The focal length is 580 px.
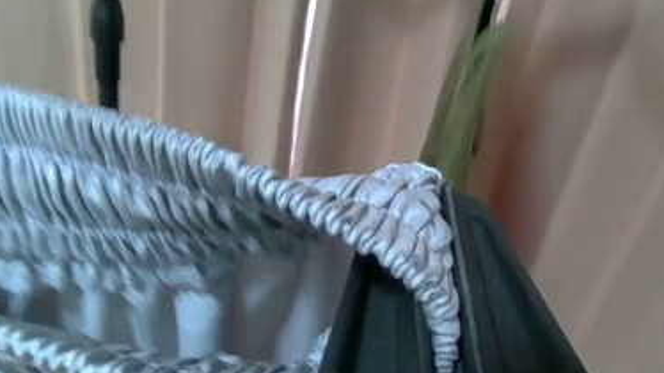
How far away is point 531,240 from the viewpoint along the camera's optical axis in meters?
0.727

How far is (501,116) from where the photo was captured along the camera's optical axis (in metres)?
0.680

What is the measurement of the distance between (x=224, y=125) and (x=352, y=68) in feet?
0.626

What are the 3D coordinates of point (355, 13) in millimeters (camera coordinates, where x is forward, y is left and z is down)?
(691, -31, -202)

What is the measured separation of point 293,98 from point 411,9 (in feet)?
0.649

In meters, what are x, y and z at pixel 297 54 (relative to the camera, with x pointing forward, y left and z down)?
(0.748, 0.041, -0.166)

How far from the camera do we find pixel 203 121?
2.577 feet

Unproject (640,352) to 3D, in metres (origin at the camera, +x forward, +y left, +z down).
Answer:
(0.733, -0.424, 0.228)

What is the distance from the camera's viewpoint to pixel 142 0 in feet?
2.559

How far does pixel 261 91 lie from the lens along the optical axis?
78.9cm

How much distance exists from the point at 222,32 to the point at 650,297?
634 millimetres

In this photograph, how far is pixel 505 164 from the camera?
0.704 metres

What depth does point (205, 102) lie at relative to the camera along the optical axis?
772 millimetres

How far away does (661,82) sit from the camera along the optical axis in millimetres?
588

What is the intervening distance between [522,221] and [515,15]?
256 millimetres

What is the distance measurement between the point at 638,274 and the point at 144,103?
0.713 m

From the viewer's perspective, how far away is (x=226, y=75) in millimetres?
755

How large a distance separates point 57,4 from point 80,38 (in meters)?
0.049
